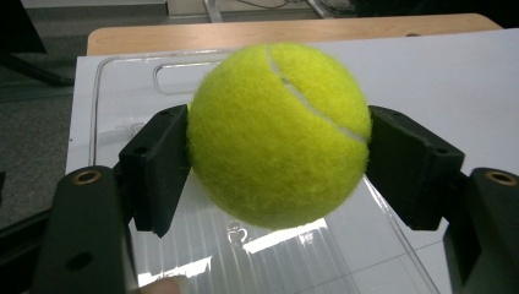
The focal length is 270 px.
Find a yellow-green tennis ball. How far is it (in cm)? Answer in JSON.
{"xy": [279, 126], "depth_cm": 8.1}
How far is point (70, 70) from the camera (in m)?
1.25
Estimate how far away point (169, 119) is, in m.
0.09
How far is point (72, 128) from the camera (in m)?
0.25
